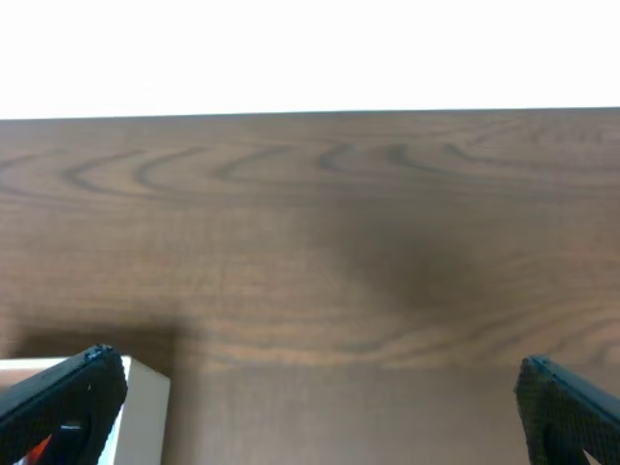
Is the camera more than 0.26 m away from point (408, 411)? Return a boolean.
True

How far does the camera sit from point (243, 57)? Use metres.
0.510 m

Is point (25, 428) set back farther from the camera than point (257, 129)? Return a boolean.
False

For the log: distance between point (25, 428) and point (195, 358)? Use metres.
0.379 m

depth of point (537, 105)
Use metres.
0.574 m

